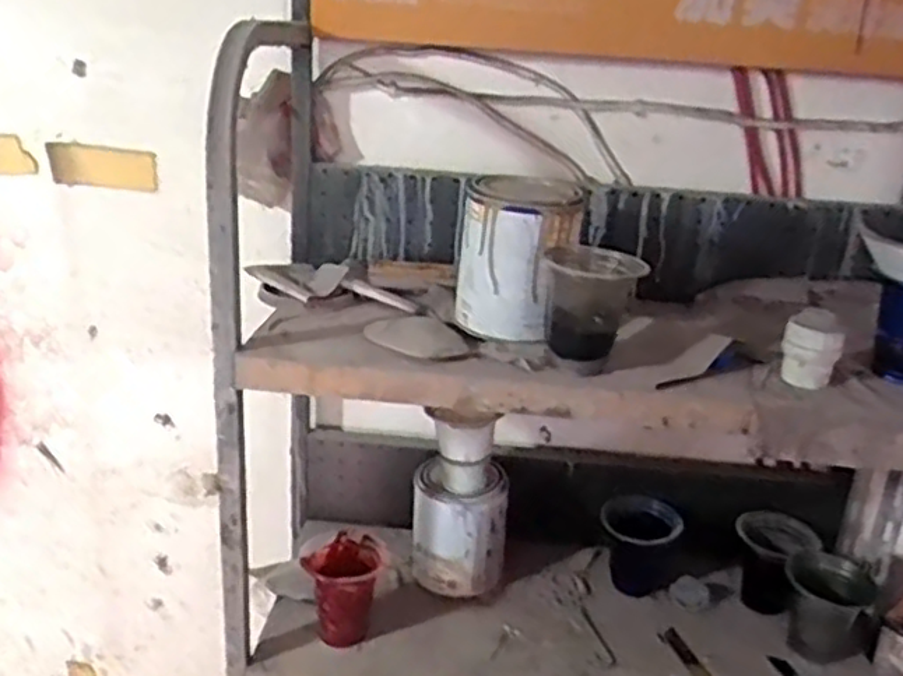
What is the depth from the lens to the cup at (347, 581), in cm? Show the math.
Opposite edges: (343, 529), (343, 647)
Physical span across the view ≈ 12.5 cm
Span in the image = 647 - 529 = 118 px
Focal length ≈ 810 px
Depth = focal length · physical span / span in the image = 810 · 12.5 / 118 = 85.8 cm
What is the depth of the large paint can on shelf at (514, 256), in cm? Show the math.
Opposite edges: (519, 175), (519, 341)
Physical span across the view ≈ 15.2 cm
Span in the image = 341 - 175 = 166 px
Depth = focal length · physical span / span in the image = 810 · 15.2 / 166 = 74.2 cm
